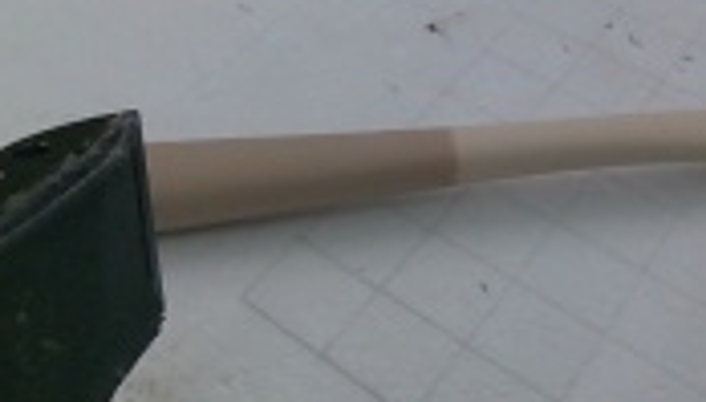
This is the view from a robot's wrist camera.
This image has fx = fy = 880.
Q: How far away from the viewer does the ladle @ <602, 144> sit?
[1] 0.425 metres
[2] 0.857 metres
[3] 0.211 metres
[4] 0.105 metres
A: [3] 0.211 metres
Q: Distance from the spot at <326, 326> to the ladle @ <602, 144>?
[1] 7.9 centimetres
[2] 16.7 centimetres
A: [1] 7.9 centimetres
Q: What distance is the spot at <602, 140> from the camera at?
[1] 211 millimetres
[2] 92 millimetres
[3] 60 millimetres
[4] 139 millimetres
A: [1] 211 millimetres
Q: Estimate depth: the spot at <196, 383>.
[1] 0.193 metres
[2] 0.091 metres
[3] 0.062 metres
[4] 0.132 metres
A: [1] 0.193 metres
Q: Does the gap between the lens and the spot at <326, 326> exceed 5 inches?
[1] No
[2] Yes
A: [2] Yes
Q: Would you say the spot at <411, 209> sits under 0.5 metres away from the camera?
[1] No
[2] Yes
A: [2] Yes
